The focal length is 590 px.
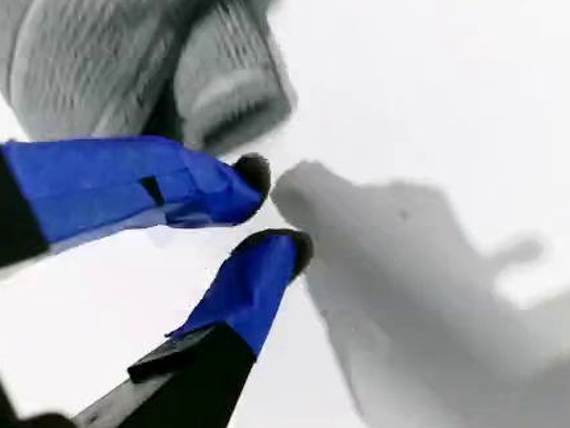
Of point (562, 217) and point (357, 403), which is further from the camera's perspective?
point (357, 403)

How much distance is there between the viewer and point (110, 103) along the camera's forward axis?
154 millimetres

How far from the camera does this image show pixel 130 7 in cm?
14.2

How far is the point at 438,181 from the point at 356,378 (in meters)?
0.065

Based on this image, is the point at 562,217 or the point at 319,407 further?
the point at 319,407

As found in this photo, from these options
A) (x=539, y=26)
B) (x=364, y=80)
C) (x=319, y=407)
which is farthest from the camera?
(x=319, y=407)

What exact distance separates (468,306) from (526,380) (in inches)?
0.84

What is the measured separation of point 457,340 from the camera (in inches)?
5.77

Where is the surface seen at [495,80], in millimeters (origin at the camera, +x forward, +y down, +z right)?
(124, -29, 45)

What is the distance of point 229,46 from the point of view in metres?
0.147

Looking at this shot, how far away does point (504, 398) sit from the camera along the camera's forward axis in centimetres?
14.4

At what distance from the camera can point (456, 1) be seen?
0.406 ft

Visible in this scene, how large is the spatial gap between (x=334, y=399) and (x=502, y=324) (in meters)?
0.060

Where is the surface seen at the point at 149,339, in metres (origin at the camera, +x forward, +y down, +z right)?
(0.231, 0.047, -0.051)

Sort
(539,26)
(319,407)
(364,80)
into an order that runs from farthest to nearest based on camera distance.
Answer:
(319,407), (364,80), (539,26)

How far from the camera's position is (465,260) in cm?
13.9

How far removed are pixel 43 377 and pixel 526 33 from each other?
0.853ft

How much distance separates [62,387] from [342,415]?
15.7cm

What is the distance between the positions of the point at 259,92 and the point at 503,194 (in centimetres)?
6.5

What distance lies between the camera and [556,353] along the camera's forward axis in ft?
0.437

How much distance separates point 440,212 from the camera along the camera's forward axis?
0.457ft

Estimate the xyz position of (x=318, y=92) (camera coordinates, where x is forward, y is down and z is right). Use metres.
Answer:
(0.153, -0.032, 0.009)
